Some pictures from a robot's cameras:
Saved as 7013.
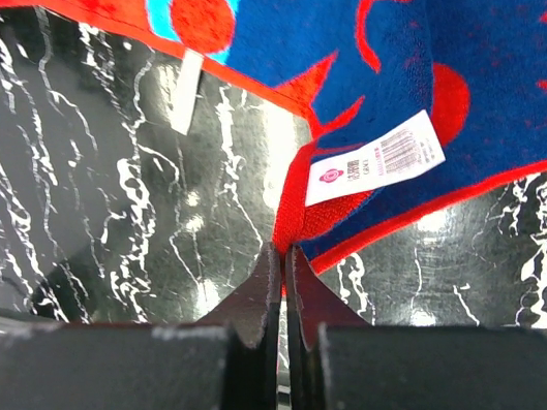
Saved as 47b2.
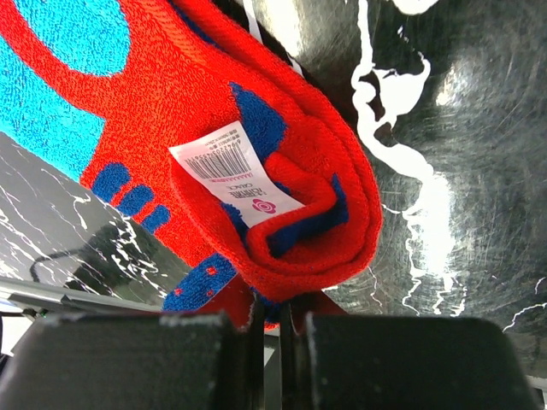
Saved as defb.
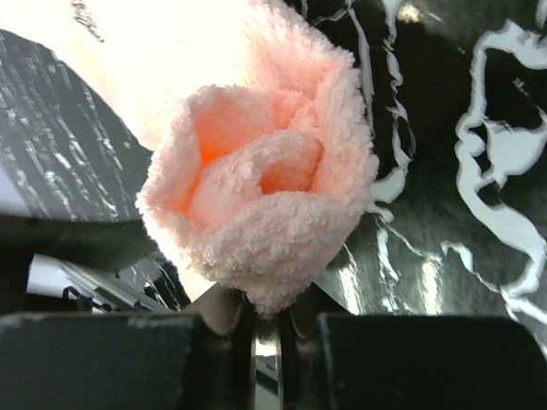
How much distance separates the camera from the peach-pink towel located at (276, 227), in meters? about 0.089 m
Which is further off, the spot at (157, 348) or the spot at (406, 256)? the spot at (406, 256)
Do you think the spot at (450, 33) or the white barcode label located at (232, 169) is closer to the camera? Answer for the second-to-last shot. the spot at (450, 33)
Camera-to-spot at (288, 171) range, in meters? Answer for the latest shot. about 0.108 m
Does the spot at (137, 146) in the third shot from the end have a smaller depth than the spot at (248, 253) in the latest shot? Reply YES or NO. NO
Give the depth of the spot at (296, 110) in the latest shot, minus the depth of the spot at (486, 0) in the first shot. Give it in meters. -0.078 m
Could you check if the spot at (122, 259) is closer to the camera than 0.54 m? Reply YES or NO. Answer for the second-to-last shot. YES
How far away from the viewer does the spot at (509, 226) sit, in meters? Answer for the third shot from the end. about 0.245 m
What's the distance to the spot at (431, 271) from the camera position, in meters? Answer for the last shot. about 0.144 m
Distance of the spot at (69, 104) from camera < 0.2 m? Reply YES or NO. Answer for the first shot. NO
